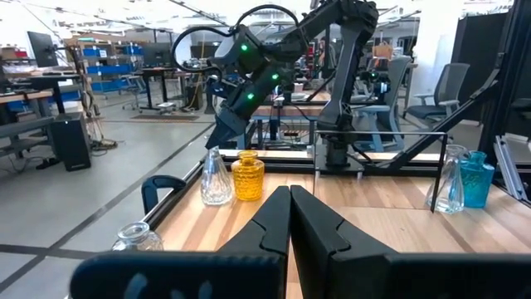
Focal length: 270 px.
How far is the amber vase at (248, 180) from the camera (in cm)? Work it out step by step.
True span ≈ 11.0 cm
Endpoints: (248, 150), (248, 200)
Span in pixels = 200 - 150 = 50 px
Depth = focal length · true span / span in pixels = 270 · 11.0 / 50 = 59.4 cm
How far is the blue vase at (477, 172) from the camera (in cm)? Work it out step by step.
True span ≈ 11.5 cm
Endpoints: (477, 151), (477, 208)
Span in pixels = 208 - 151 = 57 px
Depth = focal length · true span / span in pixels = 270 · 11.5 / 57 = 54.5 cm
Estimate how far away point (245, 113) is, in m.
0.52
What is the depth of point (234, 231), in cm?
48.8
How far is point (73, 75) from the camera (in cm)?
371.7
